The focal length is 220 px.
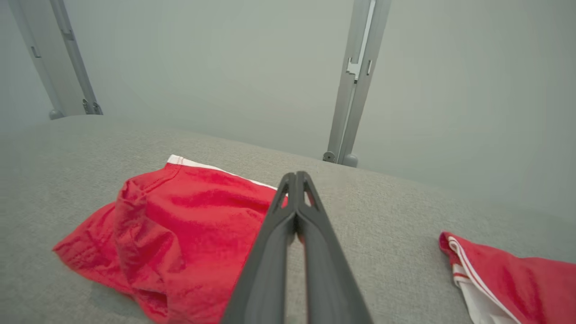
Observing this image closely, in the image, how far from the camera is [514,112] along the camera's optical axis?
1.584 ft

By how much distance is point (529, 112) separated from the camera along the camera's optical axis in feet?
1.547

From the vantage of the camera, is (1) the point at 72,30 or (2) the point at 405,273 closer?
(2) the point at 405,273

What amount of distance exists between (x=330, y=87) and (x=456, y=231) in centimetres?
43.7

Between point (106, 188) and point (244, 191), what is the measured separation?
189 millimetres

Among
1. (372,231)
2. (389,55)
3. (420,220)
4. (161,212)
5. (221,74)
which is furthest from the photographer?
(221,74)

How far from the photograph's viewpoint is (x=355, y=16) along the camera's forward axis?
490mm

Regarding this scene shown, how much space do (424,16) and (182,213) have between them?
22.92 inches

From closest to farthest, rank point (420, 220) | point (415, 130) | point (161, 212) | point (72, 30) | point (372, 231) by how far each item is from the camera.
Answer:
point (161, 212) < point (372, 231) < point (420, 220) < point (415, 130) < point (72, 30)

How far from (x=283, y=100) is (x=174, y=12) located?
395 millimetres

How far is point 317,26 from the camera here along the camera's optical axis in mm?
522

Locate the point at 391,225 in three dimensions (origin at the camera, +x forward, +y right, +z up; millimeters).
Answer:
(262, 123, -75)

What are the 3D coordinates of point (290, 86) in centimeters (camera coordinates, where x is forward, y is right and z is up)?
(61.7, 0.9, 21.1)

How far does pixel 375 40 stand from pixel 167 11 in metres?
0.578

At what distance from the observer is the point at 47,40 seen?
712 millimetres

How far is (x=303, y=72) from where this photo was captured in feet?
1.927

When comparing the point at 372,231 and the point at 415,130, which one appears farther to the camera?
the point at 415,130

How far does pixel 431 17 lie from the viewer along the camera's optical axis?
0.452 metres

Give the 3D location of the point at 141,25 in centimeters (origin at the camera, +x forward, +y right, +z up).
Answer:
(66.4, -45.3, 42.2)

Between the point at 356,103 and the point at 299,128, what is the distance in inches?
6.95

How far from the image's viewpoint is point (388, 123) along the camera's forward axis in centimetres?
59.3

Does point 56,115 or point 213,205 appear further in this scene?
point 56,115

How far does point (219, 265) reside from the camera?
156mm
